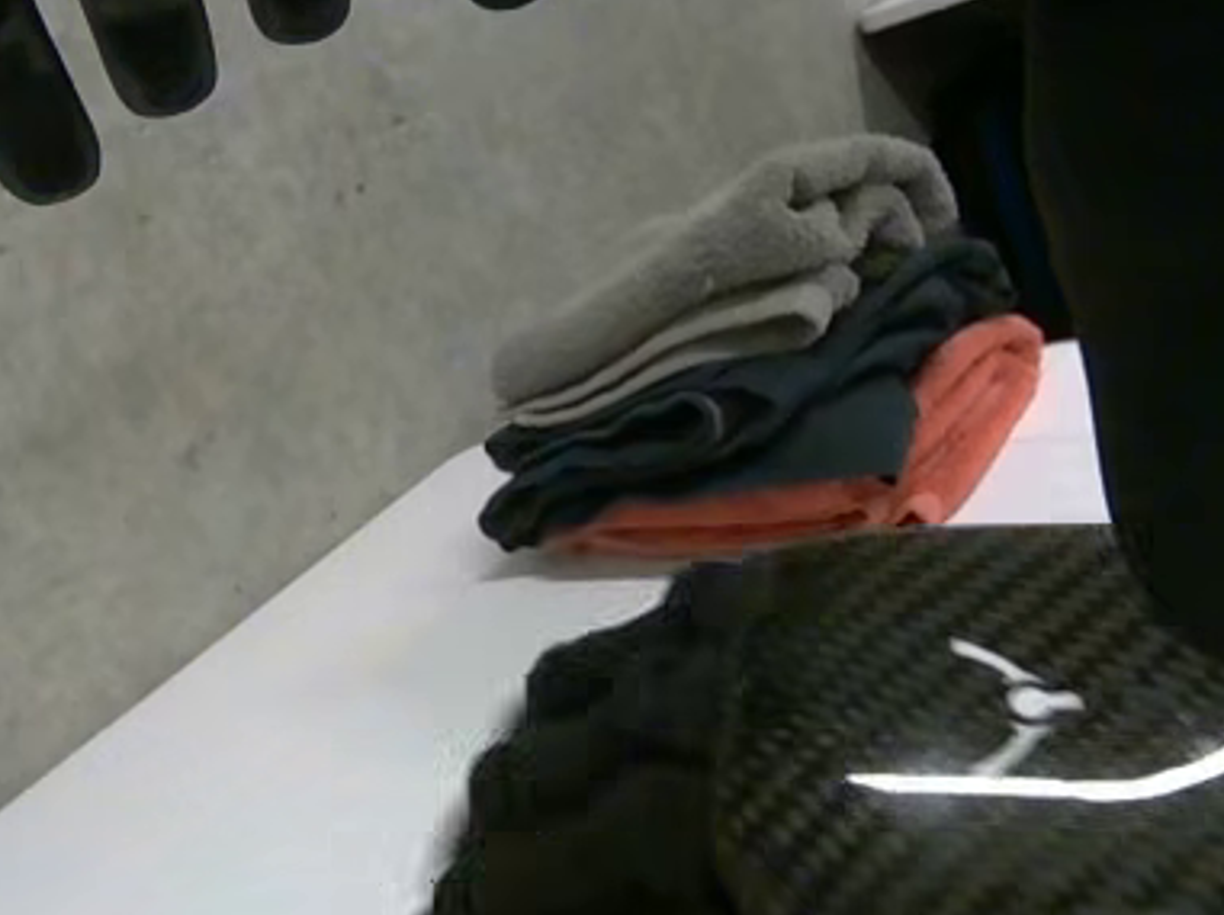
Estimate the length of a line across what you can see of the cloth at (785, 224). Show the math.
Actual size ≈ 21.4 cm
Opposite edges: (525, 328), (937, 164)
Apparent size = √((937 − 525)² + (328 − 164)²) = 443 px
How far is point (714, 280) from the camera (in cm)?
54.0
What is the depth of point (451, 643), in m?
0.629
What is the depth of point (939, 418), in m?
0.573
